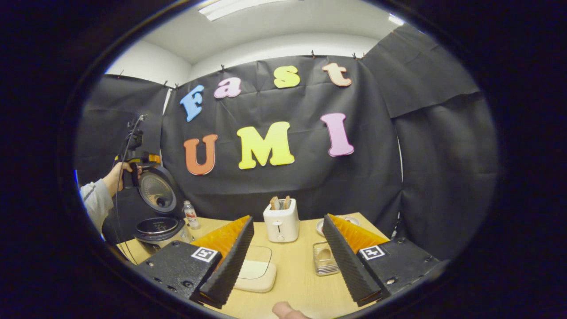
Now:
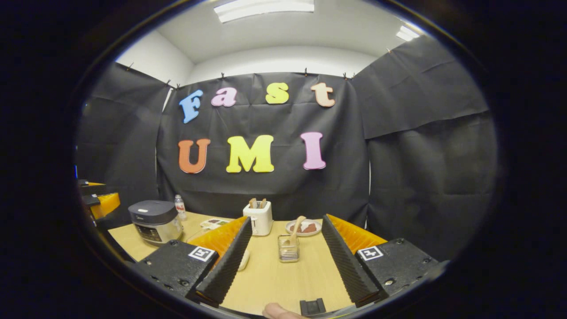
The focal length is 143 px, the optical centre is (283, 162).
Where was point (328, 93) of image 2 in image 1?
[342, 72]
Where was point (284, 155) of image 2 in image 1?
[305, 142]
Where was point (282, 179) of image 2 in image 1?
[305, 170]
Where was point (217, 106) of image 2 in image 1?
[221, 98]
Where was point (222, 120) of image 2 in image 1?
[228, 112]
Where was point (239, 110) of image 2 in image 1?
[246, 99]
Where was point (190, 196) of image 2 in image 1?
[203, 200]
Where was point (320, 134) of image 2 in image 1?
[342, 115]
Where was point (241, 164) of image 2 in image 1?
[255, 158]
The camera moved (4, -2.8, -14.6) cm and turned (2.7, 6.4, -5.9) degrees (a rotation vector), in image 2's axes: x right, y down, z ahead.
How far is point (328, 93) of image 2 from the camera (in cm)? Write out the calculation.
Same point in image 1: (342, 72)
Lens distortion: too large to triangulate
Depth by eye ≈ 109.5 cm
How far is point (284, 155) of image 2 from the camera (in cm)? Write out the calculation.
Same point in image 1: (305, 142)
Lens distortion: small
Without the rotation = (305, 142) rotated by (-2.7, -6.4, 5.9) degrees = (290, 151)
Shift in x = 290 - 284 = 6 px, too small to triangulate
Depth by eye ≈ 103.1 cm
